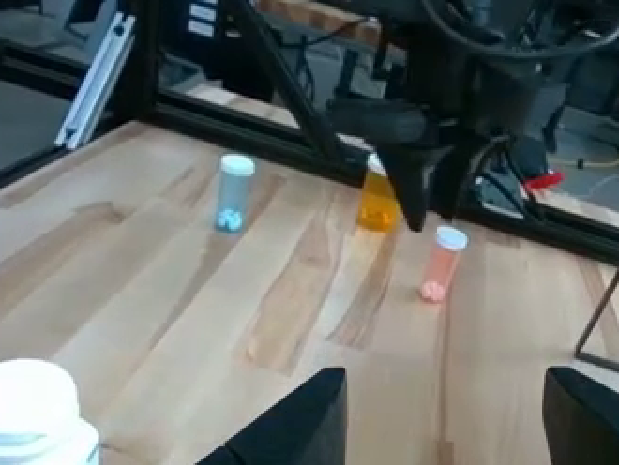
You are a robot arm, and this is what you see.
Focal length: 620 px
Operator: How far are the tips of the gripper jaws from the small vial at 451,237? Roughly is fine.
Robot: Measured from the fingertips, the small vial at 451,237 is 40 centimeters away.
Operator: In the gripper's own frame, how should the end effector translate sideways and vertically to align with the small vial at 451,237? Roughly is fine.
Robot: The in-plane displacement from the gripper axis to the small vial at 451,237 amounts to 3 centimeters right and 7 centimeters down.
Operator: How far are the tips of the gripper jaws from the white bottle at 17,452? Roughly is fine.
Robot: Measured from the fingertips, the white bottle at 17,452 is 19 centimeters away.
